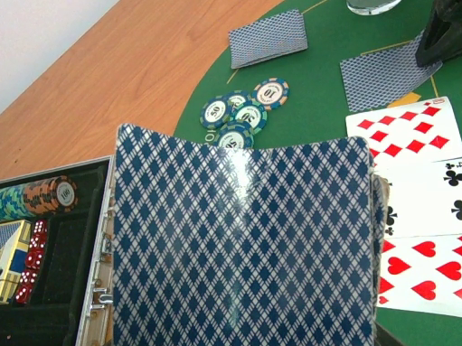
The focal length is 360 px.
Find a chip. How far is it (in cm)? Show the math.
Pixel: (272, 93)
Endpoints: (262, 103), (283, 79)
Apparent size = sqrt((283 - 262)**2 + (103 - 79)**2) = 32 px
True size ~ 3.4 cm
Distance = focal length * true size / apparent size = 360 * 3.4 / 32 = 38.2 cm
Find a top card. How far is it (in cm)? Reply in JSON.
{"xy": [417, 132], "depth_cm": 29.2}
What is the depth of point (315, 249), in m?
0.07
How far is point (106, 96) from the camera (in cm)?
47.4
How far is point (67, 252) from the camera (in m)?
0.38
